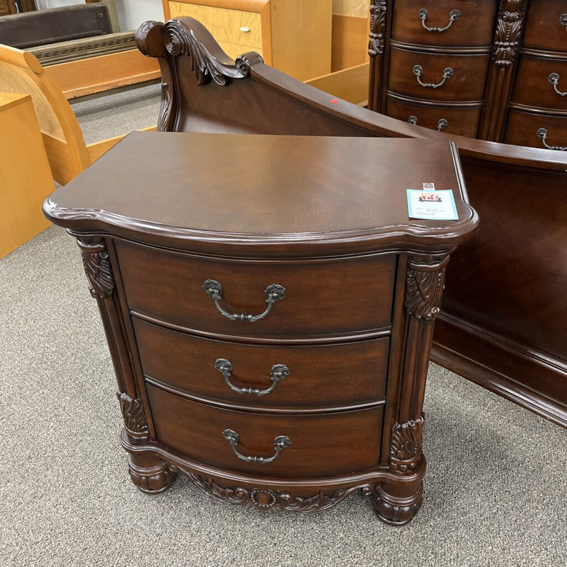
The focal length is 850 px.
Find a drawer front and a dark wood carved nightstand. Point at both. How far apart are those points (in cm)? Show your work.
Drawer front: pixel (247, 293), depth ≈ 156.1 cm
Dark wood carved nightstand: pixel (268, 309), depth ≈ 156.2 cm
Offset in the image plane ≈ 4.9 cm
Depth offset = 156.2 − 156.1 = 0.1 cm
Straight-line distance = √(offset in the image plane² + depth offset²) = √(4.9² + 0.1²) = 4.9 cm
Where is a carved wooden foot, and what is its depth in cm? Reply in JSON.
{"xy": [397, 501], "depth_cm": 187.6}
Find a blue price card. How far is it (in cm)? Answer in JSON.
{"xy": [431, 205], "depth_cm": 153.3}
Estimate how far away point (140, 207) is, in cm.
156.7
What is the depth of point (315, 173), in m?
1.67
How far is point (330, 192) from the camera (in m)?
1.59
